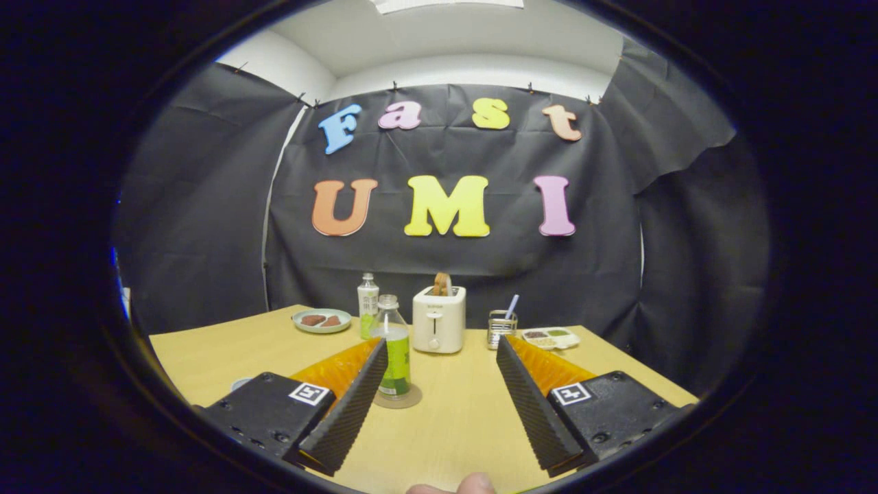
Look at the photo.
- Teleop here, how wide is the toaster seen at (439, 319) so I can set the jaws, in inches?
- Roughly 5.2 in
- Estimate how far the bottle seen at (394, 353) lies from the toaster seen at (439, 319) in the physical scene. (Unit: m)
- Roughly 0.240 m
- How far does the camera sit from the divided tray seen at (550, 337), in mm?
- Roughly 531 mm
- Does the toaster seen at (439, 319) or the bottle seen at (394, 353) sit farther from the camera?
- The toaster
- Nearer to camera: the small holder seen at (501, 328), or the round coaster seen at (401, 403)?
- The round coaster
